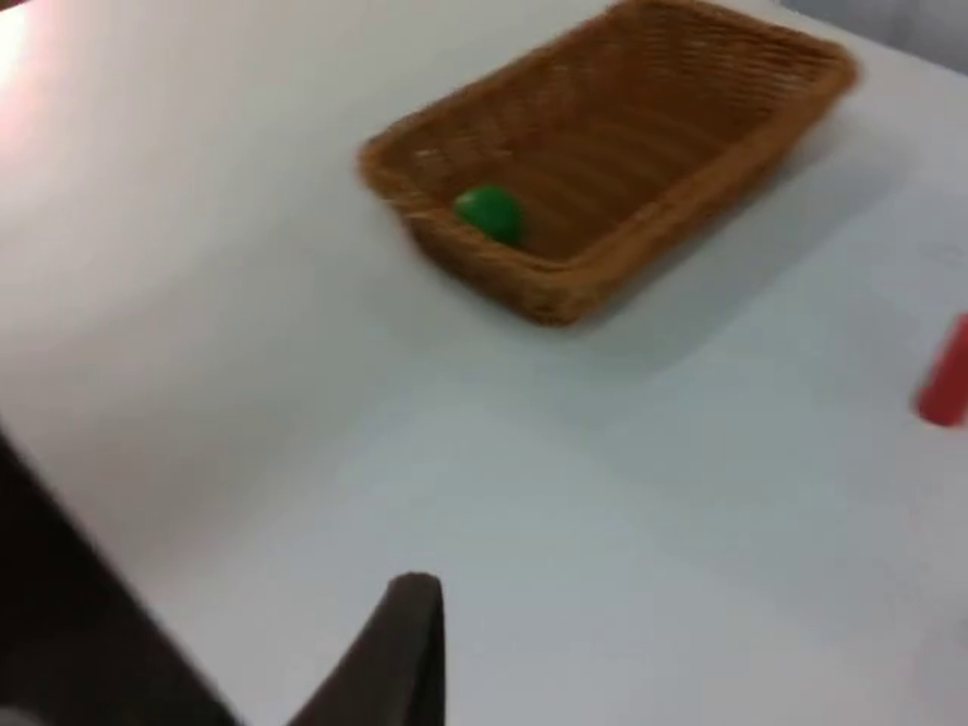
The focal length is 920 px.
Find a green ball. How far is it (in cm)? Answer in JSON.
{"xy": [487, 212], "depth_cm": 54.8}
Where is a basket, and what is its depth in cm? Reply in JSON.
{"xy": [605, 273], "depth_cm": 50.0}
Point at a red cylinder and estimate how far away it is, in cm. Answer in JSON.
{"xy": [946, 377], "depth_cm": 46.8}
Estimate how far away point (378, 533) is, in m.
0.456
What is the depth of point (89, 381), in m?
0.538
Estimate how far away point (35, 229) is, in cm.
63.5
